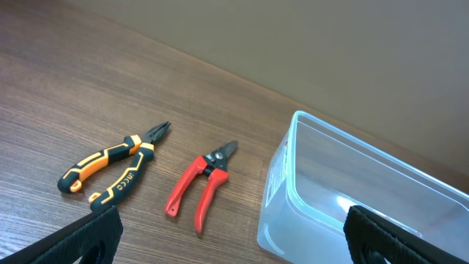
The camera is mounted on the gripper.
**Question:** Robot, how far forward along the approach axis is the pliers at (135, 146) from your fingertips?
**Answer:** 18.0 centimetres along the approach axis.

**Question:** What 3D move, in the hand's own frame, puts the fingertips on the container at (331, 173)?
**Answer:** You'd move 15.1 centimetres to the right, 14.9 centimetres down and 23.6 centimetres forward.

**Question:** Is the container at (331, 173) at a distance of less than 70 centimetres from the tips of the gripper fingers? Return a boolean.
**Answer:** True

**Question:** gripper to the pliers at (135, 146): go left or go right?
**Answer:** Left, judging by the image.

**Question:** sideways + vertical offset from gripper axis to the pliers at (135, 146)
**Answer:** The sideways and vertical offset from the gripper's axis to the pliers at (135, 146) is 12.0 centimetres to the left and 7.0 centimetres down.

